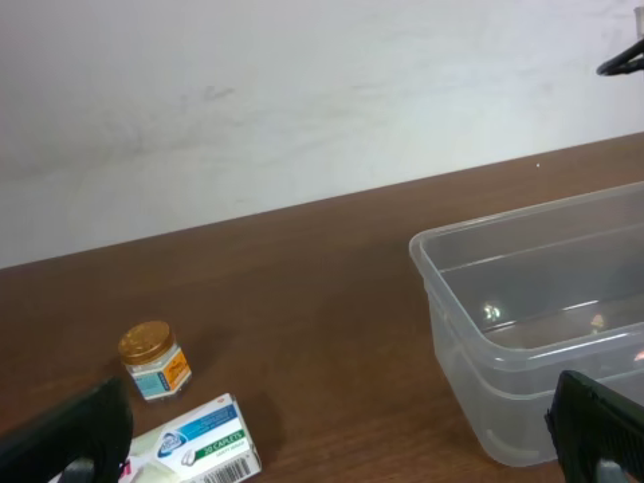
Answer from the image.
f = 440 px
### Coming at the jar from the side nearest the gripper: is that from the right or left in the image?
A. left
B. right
B.

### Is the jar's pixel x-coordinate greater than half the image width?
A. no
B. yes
A.

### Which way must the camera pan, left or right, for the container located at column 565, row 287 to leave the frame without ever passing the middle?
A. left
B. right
A.

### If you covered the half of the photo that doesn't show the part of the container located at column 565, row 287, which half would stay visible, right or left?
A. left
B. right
B.

